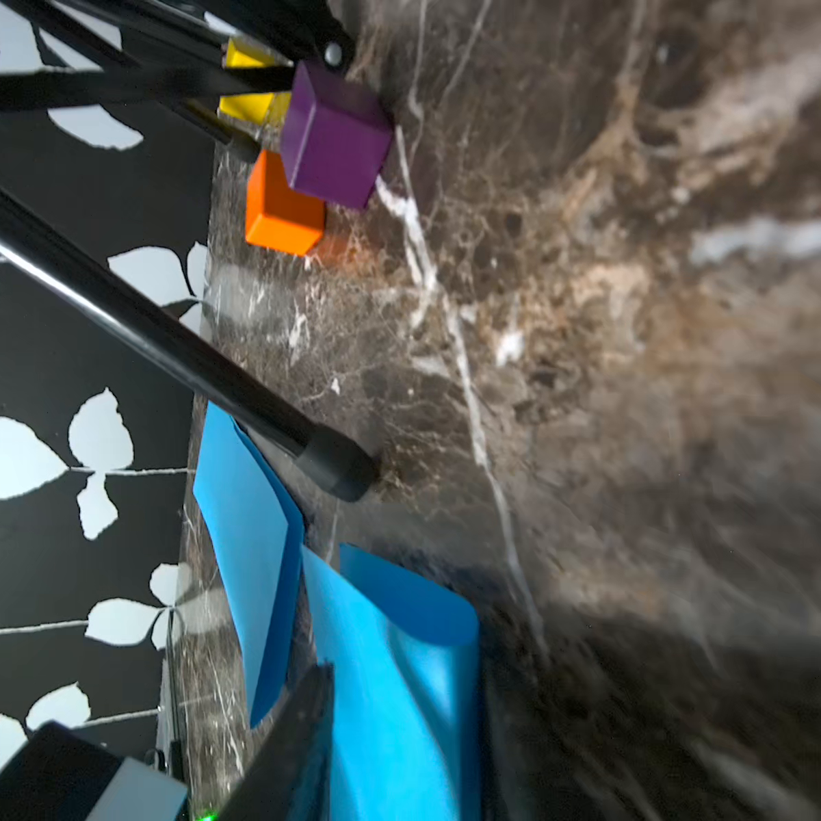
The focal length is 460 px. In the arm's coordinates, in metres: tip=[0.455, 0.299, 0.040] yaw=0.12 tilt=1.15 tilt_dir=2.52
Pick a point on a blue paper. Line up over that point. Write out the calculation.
Blue paper: pixel (389, 728)
Where the gripper would land: (401, 683)
Error right in the picture ~ -0.003 m
Error up in the picture ~ -0.009 m
Picture right, in the arm's axes = (cos(yaw), sin(yaw)) = (cos(0.12), sin(0.12)) = (0.993, 0.120)
Picture up, in the arm's axes = (-sin(yaw), cos(yaw)) = (-0.120, 0.993)
Move = error right * picture right + error up * picture up = -0.003 * (0.993, 0.120) + (-0.009) * (-0.120, 0.993) = (-0.002, -0.009) m
New position = tip + move = (0.455, 0.299) + (-0.002, -0.009) = (0.453, 0.290) m
Distance to move = sqrt((-0.002)**2 + (-0.009)**2) = 0.009 m
Lined up already (within 0.02 m)? 0.009 < 0.02, so yes
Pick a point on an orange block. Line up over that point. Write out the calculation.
Orange block: pixel (284, 215)
Where the gripper would land: (401, 683)
Error right in the picture ~ -0.092 m
Error up in the picture ~ 0.152 m
Picture right, in the arm's axes = (cos(yaw), sin(yaw)) = (cos(0.12), sin(0.12)) = (0.993, 0.120)
Picture up, in the arm's axes = (-sin(yaw), cos(yaw)) = (-0.120, 0.993)
Move = error right * picture right + error up * picture up = -0.092 * (0.993, 0.120) + 0.152 * (-0.120, 0.993) = (-0.110, 0.140) m
New position = tip + move = (0.455, 0.299) + (-0.110, 0.140) = (0.345, 0.439) m
Distance to move = sqrt((-0.110)**2 + 0.140**2) = 0.178 m
Lined up already (within 0.02 m)? 0.178 >= 0.02, so no
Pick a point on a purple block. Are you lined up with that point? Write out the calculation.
Purple block: pixel (334, 146)
Where the gripper would land: (401, 683)
Error right in the picture ~ -0.037 m
Error up in the picture ~ 0.144 m
Picture right, in the arm's axes = (cos(yaw), sin(yaw)) = (cos(0.12), sin(0.12)) = (0.993, 0.120)
Picture up, in the arm's axes = (-sin(yaw), cos(yaw)) = (-0.120, 0.993)
Move = error right * picture right + error up * picture up = -0.037 * (0.993, 0.120) + 0.144 * (-0.120, 0.993) = (-0.054, 0.139) m
New position = tip + move = (0.455, 0.299) + (-0.054, 0.139) = (0.401, 0.438) m
Distance to move = sqrt((-0.054)**2 + 0.139**2) = 0.149 m
Lined up (within 0.02 m)? 0.149 >= 0.02, so no
